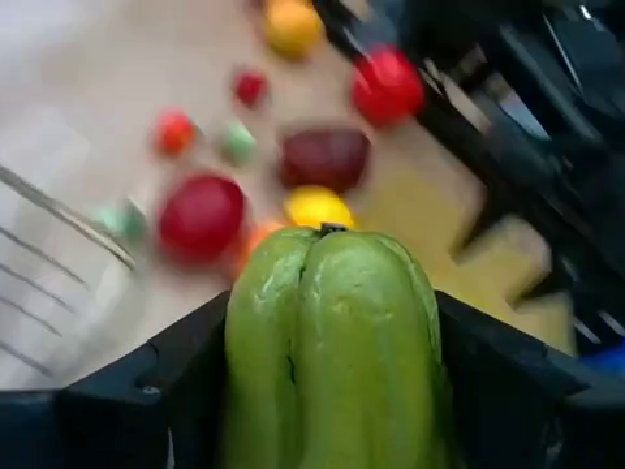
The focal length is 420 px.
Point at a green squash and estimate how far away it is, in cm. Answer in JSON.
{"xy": [339, 391], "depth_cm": 7.4}
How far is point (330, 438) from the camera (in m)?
0.073
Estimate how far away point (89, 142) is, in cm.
32.2
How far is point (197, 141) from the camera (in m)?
0.375
